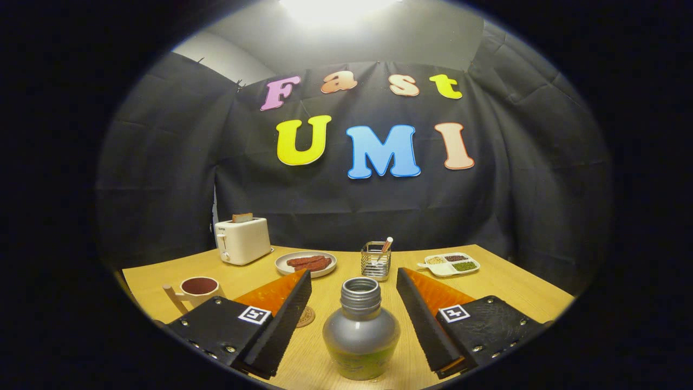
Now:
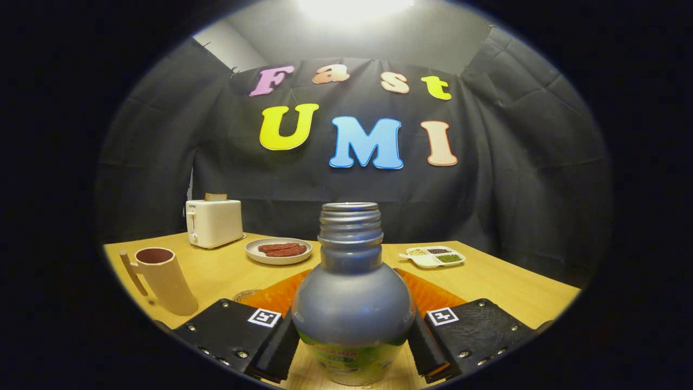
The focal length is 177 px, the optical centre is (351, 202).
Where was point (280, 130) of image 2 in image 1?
[296, 144]
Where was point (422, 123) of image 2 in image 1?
[436, 126]
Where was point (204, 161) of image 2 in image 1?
[225, 178]
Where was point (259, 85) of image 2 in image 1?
[268, 98]
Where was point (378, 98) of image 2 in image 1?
[388, 103]
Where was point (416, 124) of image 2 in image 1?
[430, 128]
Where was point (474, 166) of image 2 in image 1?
[491, 166]
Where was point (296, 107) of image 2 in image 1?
[309, 120]
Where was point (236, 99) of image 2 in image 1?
[247, 115]
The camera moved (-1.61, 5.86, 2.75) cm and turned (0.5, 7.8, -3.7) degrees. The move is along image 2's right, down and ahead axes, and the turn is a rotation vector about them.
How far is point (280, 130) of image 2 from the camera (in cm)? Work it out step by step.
Match in image 1: (296, 144)
Lens distortion: too large to triangulate
Depth ≈ 77.1 cm
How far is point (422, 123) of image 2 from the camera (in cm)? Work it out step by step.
Match in image 1: (436, 126)
Lens distortion: too large to triangulate
Depth ≈ 76.4 cm
